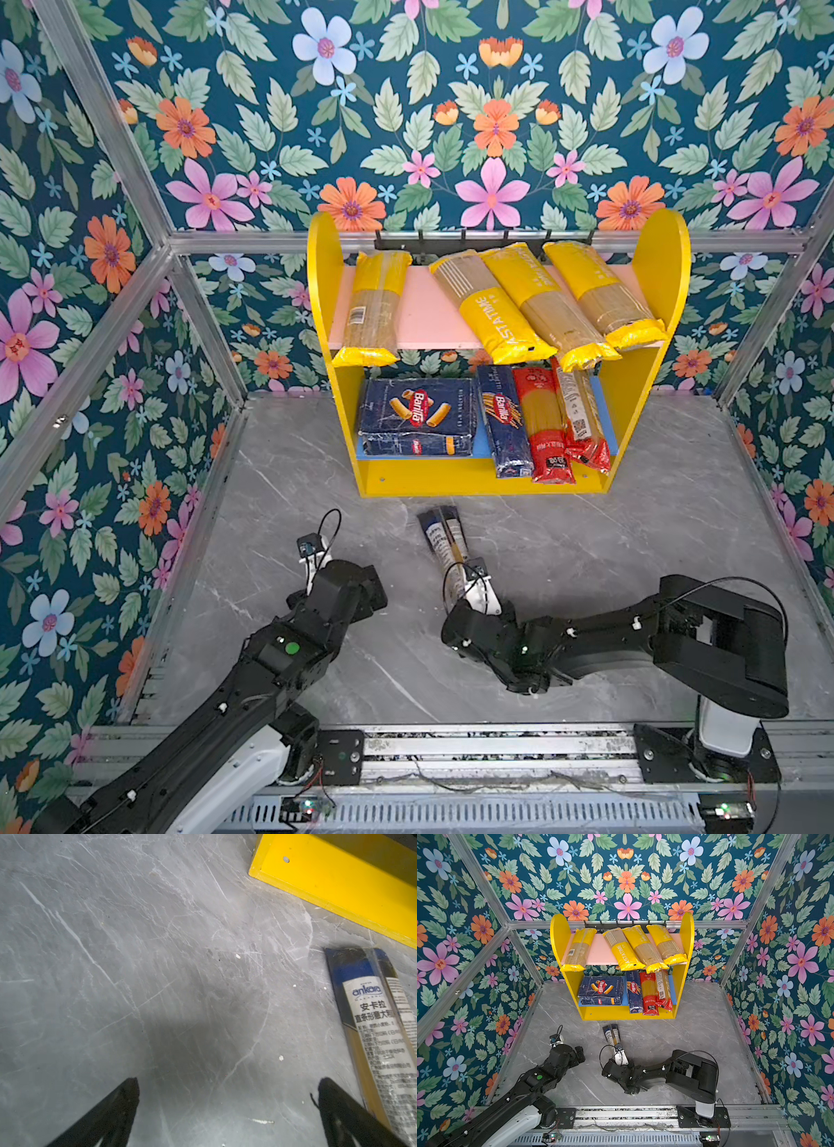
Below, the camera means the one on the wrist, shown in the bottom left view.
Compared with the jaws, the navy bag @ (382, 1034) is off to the right.
